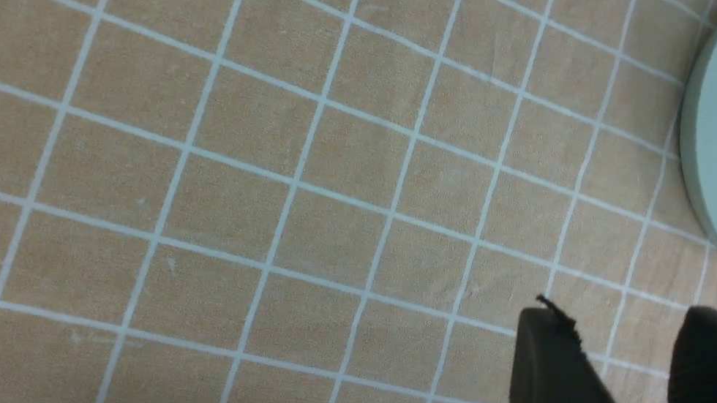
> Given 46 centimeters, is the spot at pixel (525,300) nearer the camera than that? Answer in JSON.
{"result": true}
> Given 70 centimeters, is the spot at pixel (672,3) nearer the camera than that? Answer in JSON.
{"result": true}
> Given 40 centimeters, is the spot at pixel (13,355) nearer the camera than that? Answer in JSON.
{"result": true}
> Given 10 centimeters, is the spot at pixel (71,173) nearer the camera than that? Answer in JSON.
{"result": false}
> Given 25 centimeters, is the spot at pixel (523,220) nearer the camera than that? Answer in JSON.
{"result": false}
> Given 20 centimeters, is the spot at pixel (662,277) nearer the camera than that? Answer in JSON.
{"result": false}
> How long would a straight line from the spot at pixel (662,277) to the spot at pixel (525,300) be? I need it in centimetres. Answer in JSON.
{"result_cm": 9.4}
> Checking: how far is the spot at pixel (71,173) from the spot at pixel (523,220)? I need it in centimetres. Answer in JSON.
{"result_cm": 21.1}
